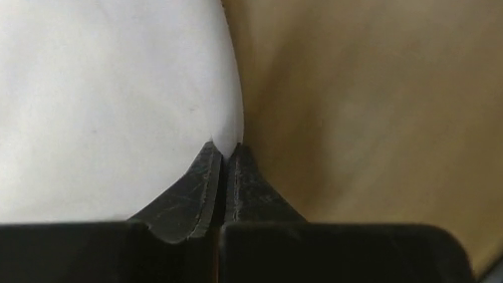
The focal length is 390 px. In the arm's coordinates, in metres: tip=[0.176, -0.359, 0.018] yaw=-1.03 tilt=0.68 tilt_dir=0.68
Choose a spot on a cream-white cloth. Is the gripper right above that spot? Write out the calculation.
Cream-white cloth: at (81, 73)
Where the gripper would land: (230, 148)
Gap right in the image ~ -0.056 m
Gap up in the image ~ 0.030 m
Image right, in the arm's axes = (cos(yaw), sin(yaw)) = (cos(-1.03), sin(-1.03)) = (0.515, -0.857)
Image up, in the arm's axes = (-sin(yaw), cos(yaw)) = (0.857, 0.515)
Move = gap right * image right + gap up * image up = -0.056 * (0.515, -0.857) + 0.030 * (0.857, 0.515) = (-0.003, 0.063) m
Target = tip + move = (0.176, -0.359) + (-0.003, 0.063) = (0.173, -0.296) m
Distance to move = sqrt((-0.003)**2 + 0.063**2) = 0.063 m
Lined up (within 0.02 m)? 0.063 >= 0.02, so no
